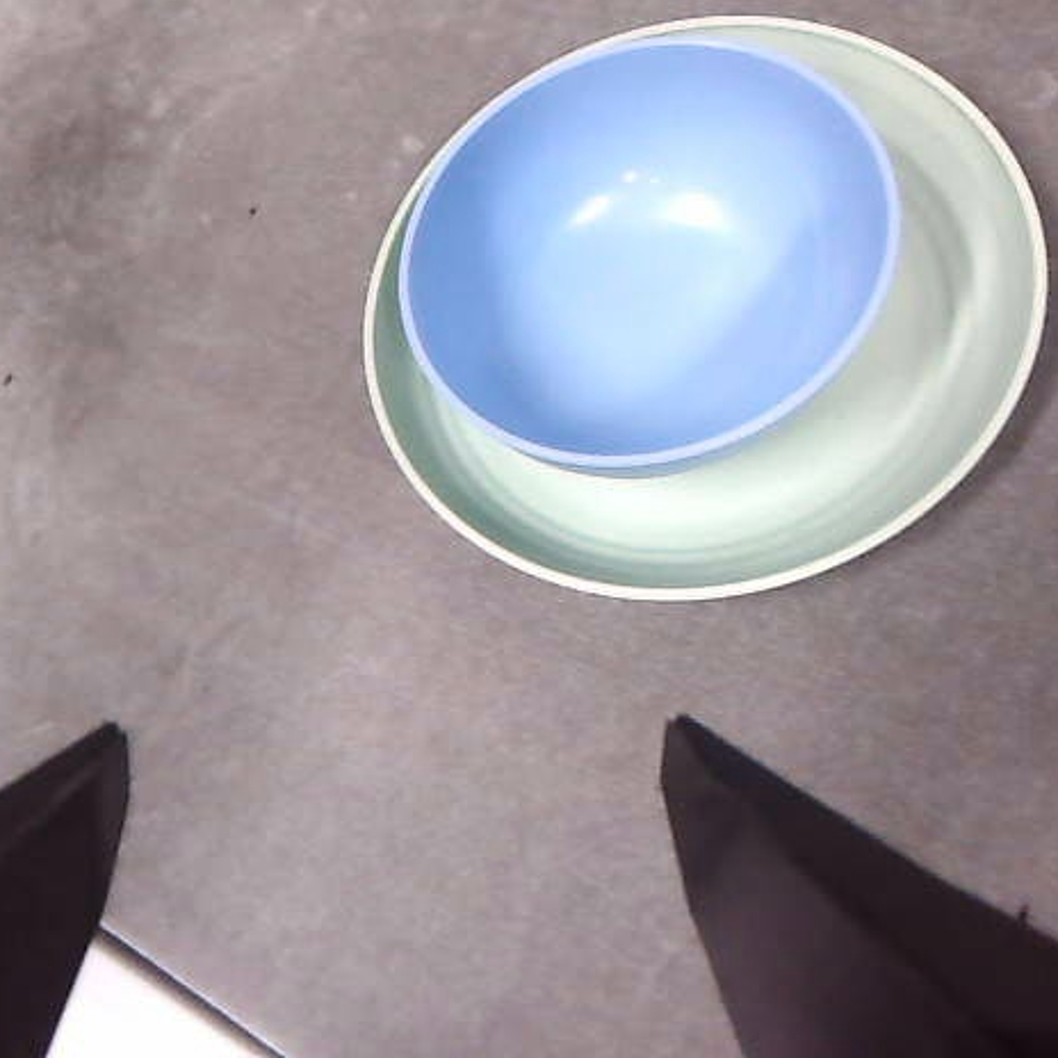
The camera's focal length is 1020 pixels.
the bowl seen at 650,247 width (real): 5.5 in
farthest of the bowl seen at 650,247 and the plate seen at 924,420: the bowl
